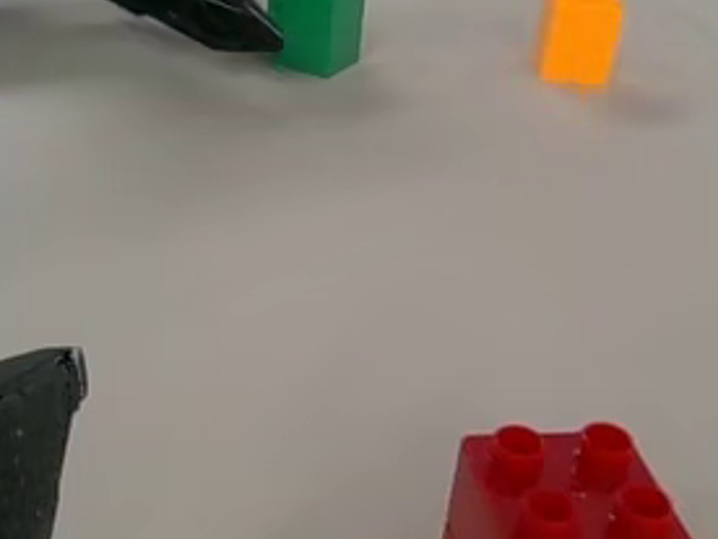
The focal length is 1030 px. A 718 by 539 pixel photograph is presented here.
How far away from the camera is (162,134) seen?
367 millimetres

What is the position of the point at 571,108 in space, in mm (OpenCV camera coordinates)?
(91, -69, 440)

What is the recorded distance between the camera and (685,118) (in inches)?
17.53

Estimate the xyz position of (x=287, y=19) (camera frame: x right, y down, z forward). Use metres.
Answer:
(-0.029, -0.103, 0.427)

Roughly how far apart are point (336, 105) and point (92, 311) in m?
0.173

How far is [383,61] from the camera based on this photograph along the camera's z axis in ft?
1.525

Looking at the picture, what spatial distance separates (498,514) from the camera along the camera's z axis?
0.164 m

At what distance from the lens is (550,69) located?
0.465 m

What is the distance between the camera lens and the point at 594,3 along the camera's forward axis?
17.93 inches

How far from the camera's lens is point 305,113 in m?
0.399

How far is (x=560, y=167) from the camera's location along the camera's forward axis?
379mm

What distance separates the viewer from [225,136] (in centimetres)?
37.1

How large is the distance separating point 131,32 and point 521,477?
1.139ft

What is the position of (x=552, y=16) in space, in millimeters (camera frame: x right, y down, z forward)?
(87, -113, 460)
